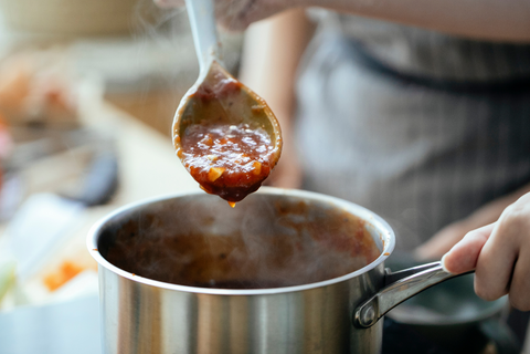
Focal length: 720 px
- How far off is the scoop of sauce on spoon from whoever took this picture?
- 53.6cm
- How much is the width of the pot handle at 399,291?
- 2.1cm
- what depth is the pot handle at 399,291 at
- 42.3cm
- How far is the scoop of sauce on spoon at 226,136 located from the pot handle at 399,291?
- 18.3cm
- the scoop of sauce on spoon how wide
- 7.7cm
